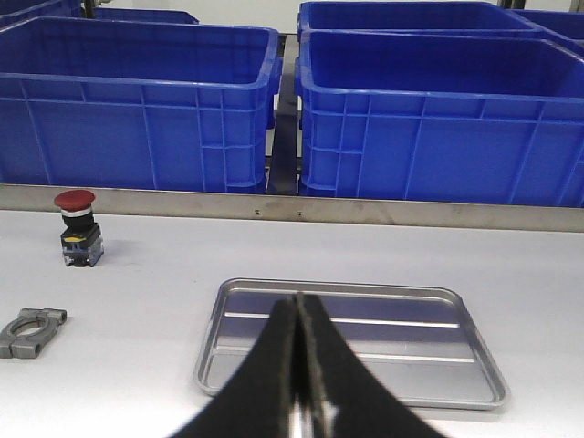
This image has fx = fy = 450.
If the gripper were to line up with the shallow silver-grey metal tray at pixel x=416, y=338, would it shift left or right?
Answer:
right
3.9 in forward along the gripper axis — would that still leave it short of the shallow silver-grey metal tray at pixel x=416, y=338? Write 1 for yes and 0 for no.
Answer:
1
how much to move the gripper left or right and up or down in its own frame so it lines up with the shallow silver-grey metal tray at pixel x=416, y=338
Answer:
right 4.2 in, down 6.8 in
